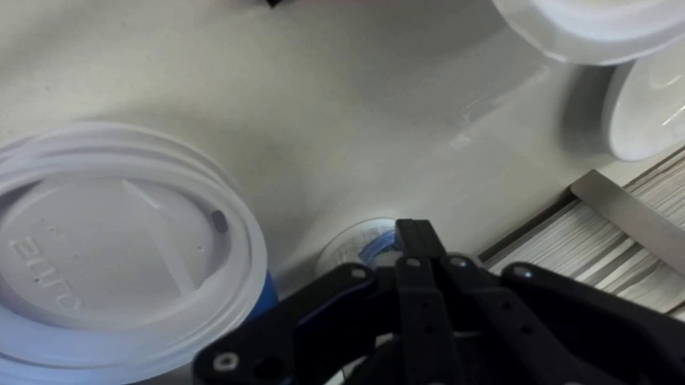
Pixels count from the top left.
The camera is 13 centimeters above the countertop.
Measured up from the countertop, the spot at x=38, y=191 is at 2 centimeters.
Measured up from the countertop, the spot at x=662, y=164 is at 0 centimeters.
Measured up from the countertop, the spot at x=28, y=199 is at 2 centimeters.
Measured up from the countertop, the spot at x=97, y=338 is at 2 centimeters.
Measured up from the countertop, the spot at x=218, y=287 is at 3 centimeters.
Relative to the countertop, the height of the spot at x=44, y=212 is 2 centimeters.
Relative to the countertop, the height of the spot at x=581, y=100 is 0 centimeters.
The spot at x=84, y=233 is 2 centimeters above the countertop.
